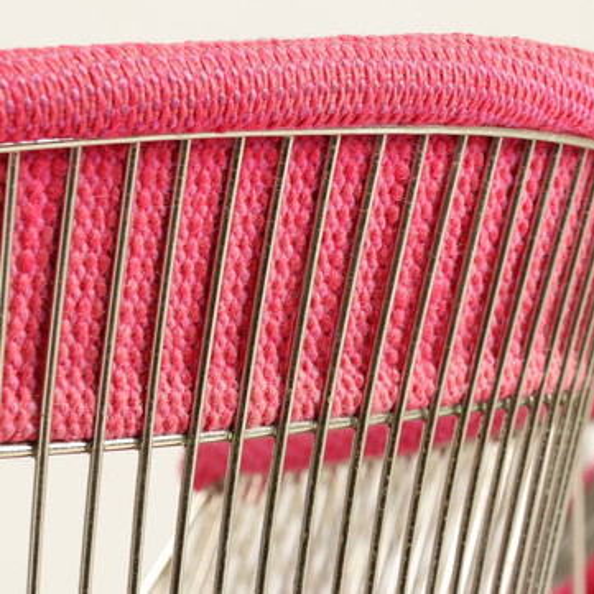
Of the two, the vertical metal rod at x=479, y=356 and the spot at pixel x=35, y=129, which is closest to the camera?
The spot at pixel x=35, y=129

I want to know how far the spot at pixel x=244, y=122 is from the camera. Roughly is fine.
113 cm

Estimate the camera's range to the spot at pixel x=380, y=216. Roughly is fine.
122 cm

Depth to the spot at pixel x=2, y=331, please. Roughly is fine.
112 cm

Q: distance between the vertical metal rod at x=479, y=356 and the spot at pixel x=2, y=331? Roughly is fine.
30 cm

